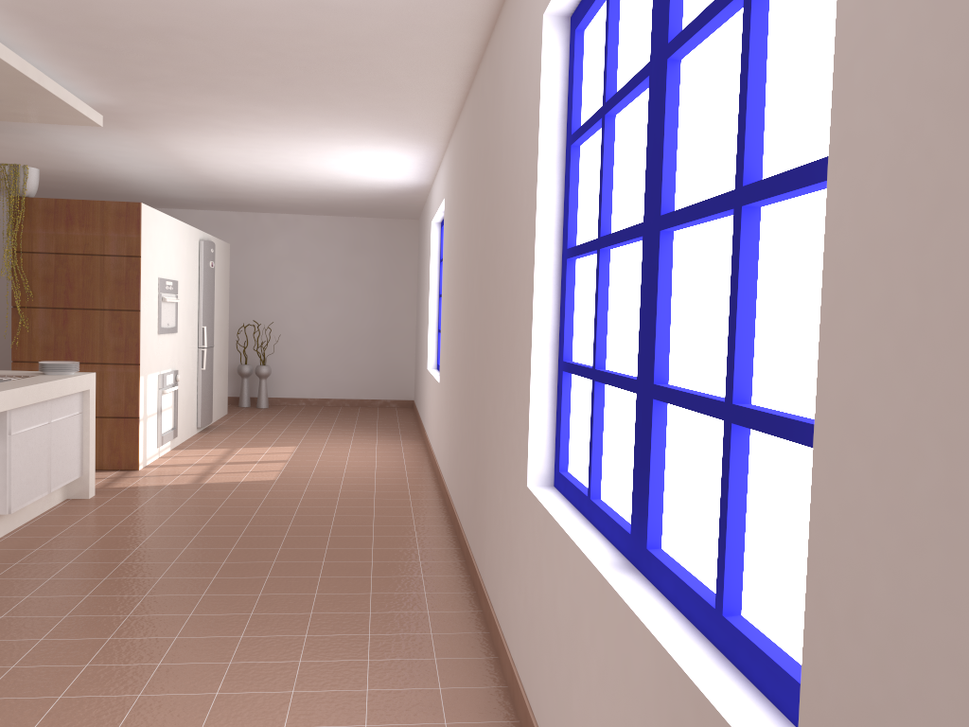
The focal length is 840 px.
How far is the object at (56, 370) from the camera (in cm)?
520.0
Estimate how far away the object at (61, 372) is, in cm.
520.1
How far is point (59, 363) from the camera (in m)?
5.188
